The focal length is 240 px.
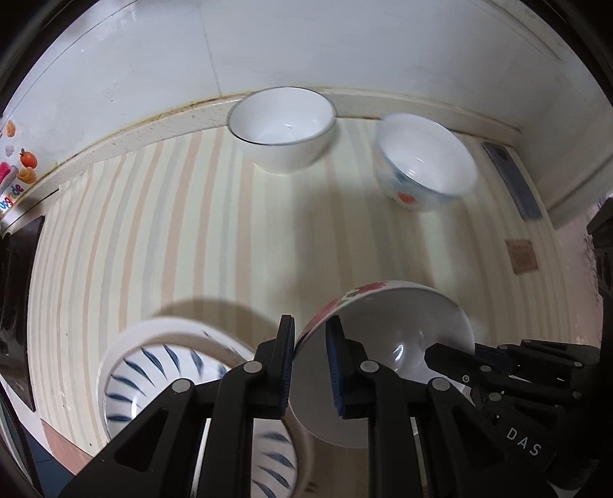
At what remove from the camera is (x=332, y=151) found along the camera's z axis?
27.2cm

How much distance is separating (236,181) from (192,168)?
72 millimetres

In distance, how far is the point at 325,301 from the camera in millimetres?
213

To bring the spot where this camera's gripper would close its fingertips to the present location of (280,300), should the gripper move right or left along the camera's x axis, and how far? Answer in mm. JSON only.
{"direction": "left", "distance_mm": 25}

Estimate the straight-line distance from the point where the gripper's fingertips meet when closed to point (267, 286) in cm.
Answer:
9.3

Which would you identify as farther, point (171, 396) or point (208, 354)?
point (208, 354)

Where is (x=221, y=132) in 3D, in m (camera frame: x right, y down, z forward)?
(-0.123, -0.181, 0.281)

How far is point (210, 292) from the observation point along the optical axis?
21.0 cm

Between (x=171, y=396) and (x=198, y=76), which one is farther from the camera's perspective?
(x=198, y=76)

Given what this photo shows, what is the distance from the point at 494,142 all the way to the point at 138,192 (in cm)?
63.0

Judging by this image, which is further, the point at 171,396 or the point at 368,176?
the point at 368,176

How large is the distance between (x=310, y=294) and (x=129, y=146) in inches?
14.52

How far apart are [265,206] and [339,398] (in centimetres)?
21.0

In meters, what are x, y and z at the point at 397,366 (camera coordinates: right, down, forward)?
(0.062, 0.074, 0.143)

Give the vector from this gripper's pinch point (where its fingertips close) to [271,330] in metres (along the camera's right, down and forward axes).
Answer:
(-0.033, 0.028, 0.072)

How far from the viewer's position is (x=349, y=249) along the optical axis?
0.231m

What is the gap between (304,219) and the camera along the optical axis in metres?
0.239

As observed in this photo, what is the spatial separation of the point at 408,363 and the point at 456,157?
22.2cm

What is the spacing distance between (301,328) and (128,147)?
1.259ft

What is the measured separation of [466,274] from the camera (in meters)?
0.227

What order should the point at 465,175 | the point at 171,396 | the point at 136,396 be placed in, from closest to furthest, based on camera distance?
the point at 171,396, the point at 136,396, the point at 465,175

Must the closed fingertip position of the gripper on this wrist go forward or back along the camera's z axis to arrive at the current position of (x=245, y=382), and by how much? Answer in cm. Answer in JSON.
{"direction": "back", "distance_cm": 6.3}

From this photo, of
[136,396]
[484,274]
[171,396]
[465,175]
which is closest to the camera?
[171,396]

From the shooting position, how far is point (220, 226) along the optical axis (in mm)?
233

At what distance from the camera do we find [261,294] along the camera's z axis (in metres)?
0.213

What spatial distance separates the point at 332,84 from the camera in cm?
25.7

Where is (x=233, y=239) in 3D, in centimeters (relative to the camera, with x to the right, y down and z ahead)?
(-7.6, -2.1, 22.9)
